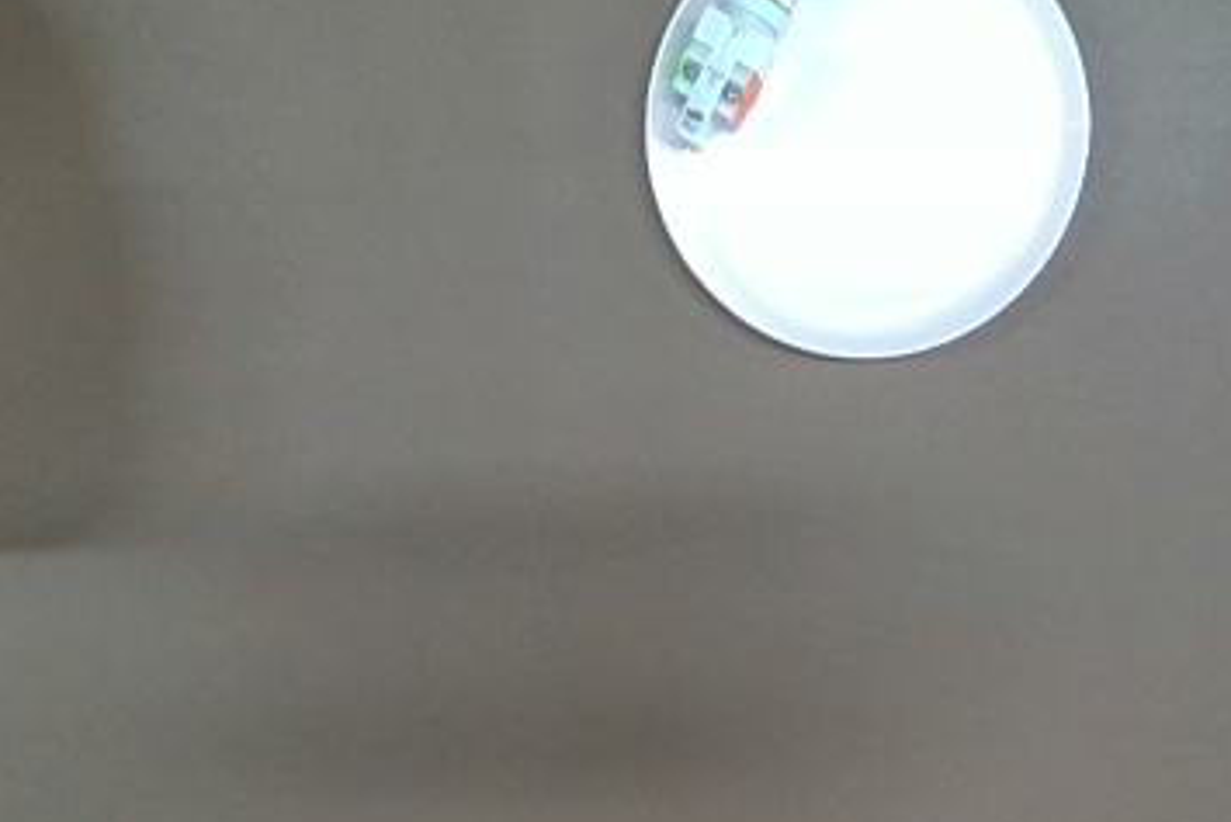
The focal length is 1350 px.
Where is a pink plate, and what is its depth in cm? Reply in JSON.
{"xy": [906, 143], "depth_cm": 56.6}
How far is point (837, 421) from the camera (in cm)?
59.8
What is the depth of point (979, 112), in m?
0.56
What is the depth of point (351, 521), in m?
0.61
